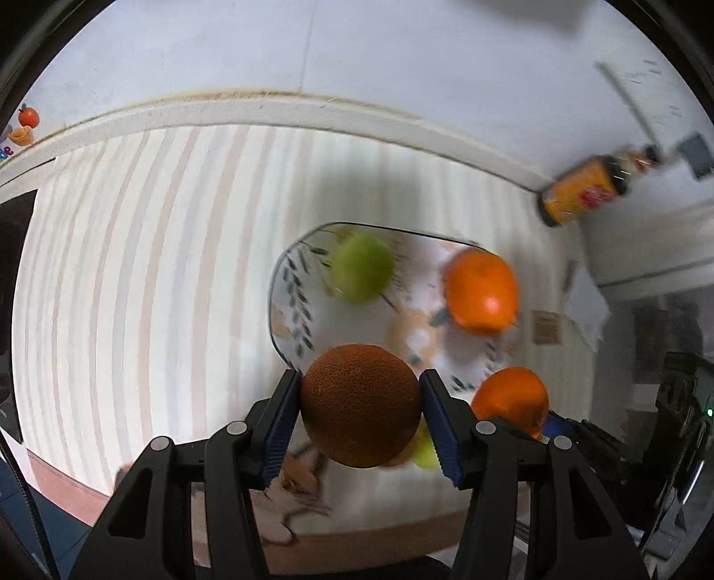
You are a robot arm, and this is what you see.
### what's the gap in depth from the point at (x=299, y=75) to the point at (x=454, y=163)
About 11.9 cm.

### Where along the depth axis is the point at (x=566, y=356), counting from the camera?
About 34.2 cm.

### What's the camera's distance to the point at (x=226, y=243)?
About 24.0 cm.

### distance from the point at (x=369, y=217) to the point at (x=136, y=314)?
About 26.5 cm.

